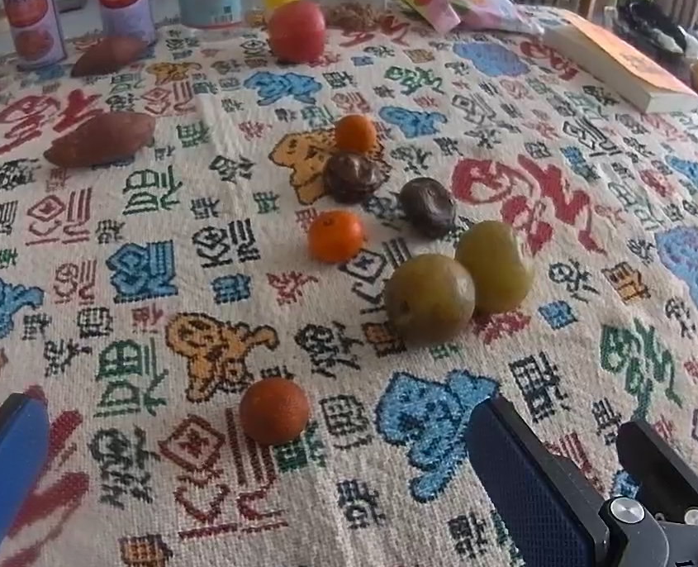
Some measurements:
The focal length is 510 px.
The spot at pixel (262,311) sits 28.5 cm from the camera.
The spot at pixel (213,433) sits 23.5 cm from the camera.
The spot at pixel (283,85) sits 46.9 cm from the camera.
The spot at pixel (517,61) sits 56.4 cm from the camera.
